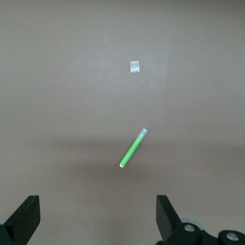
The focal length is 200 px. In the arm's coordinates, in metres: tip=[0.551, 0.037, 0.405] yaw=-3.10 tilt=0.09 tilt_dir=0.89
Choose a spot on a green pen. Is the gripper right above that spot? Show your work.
Green pen: at (133, 148)
Going straight down, the gripper lands at: (115, 124)
Offset right in the picture ≈ 0.050 m
Offset up in the picture ≈ -0.068 m
Picture right, in the arm's axes = (cos(yaw), sin(yaw)) = (cos(-3.10), sin(-3.10)) = (-0.999, -0.042)
Picture up, in the arm's axes = (-sin(yaw), cos(yaw)) = (0.042, -0.999)
Move = offset right · picture right + offset up · picture up = 0.050 · (-0.999, -0.042) + (-0.068) · (0.042, -0.999) = (-0.053, 0.066) m
Target = tip + move = (0.551, 0.037) + (-0.053, 0.066) = (0.498, 0.103) m
Distance to move = √((-0.053)² + 0.066²) = 0.085 m
Lined up (within 0.02 m)? 0.085 ≥ 0.02, so no
